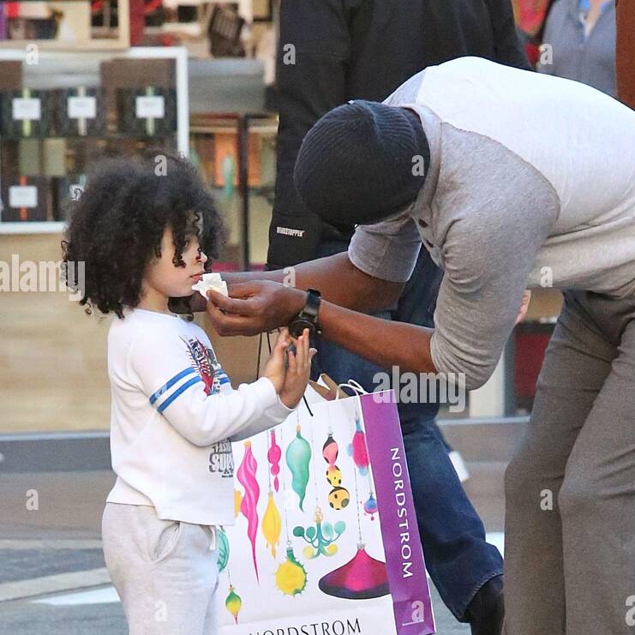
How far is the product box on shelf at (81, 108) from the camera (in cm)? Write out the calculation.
Edges: (80, 86), (80, 137)
Real span ~ 26.5 cm
Span in pixels = 137 - 86 = 51 px
Focal length ~ 2140 px
Distance from the camera = focal length * real span / span in pixels = 2140 * 26.5 / 51 = 1112.0 cm
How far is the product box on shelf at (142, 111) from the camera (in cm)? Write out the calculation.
Edges: (116, 115), (176, 115)
Real span ~ 31.9 cm
Span in pixels = 176 - 116 = 60 px
Distance from the camera = focal length * real span / span in pixels = 2140 * 31.9 / 60 = 1137.8 cm
